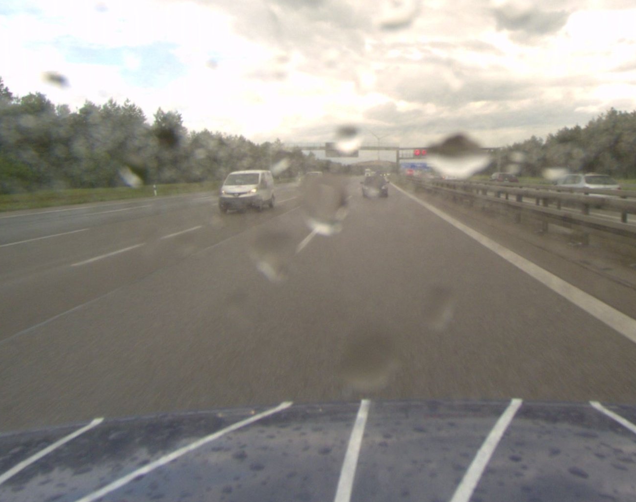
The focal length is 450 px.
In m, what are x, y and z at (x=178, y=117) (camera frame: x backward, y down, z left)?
(-69.54, -20.97, 21.14)

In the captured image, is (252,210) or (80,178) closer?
(252,210)

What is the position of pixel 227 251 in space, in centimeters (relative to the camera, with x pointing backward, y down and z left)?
(-1019, -7, 189)

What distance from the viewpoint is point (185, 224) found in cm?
1674

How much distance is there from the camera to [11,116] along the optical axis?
45.8 meters

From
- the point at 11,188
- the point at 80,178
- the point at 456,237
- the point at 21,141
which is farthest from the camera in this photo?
the point at 80,178

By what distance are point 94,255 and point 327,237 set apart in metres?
5.27

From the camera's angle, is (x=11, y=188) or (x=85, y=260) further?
(x=11, y=188)

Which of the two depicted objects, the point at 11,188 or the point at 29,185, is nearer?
the point at 11,188

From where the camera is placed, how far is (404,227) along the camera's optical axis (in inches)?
509

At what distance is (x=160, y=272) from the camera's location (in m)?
8.48

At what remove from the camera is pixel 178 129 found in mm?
67661

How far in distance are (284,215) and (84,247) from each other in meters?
7.51

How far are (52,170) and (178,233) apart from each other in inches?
1858

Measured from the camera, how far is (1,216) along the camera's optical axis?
23.4m

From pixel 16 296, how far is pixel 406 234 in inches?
322

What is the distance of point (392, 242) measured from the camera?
1070cm

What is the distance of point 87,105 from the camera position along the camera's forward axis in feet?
220

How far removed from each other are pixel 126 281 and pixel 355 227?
7191 mm

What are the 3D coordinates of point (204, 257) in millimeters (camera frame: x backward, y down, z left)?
(-9710, 59, 2263)

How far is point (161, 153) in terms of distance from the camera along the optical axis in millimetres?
67916

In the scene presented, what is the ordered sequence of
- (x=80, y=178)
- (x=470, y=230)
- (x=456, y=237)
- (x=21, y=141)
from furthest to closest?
(x=80, y=178) > (x=21, y=141) > (x=470, y=230) > (x=456, y=237)

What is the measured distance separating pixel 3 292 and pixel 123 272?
172 cm
